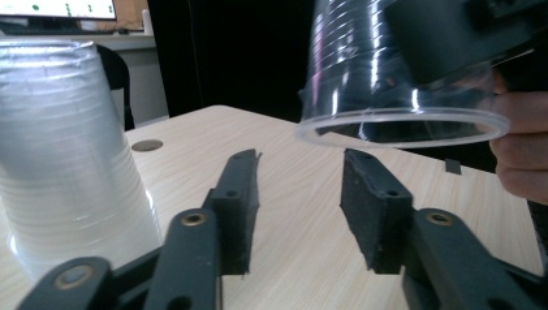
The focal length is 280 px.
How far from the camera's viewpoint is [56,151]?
0.12m

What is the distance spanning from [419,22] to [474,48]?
0.049ft

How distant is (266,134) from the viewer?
20.59 inches

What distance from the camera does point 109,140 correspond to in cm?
14.1

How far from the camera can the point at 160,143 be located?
47.6cm

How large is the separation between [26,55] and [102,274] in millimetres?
106

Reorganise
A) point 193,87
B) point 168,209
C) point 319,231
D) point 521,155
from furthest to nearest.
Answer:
point 193,87
point 168,209
point 319,231
point 521,155

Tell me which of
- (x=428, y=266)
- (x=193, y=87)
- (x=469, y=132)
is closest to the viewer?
(x=428, y=266)

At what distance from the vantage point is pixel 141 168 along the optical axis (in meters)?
0.40

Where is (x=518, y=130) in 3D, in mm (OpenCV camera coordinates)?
(117, -12, 135)

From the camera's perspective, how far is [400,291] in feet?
0.76

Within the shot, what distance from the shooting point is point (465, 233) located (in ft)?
0.22

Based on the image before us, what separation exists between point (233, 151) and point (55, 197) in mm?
332

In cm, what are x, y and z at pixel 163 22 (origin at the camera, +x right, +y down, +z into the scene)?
(-50.2, -60.0, 126.6)

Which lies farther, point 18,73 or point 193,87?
point 193,87

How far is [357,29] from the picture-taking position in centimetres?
9.1

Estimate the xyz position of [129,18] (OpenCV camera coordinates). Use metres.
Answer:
(-0.873, -0.822, 1.681)

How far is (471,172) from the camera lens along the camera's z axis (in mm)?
417

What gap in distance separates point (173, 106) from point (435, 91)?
1.49 m

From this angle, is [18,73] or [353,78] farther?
[18,73]

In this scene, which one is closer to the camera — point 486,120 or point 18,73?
point 486,120

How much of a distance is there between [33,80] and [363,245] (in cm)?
14.3

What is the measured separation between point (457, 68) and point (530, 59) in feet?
0.32
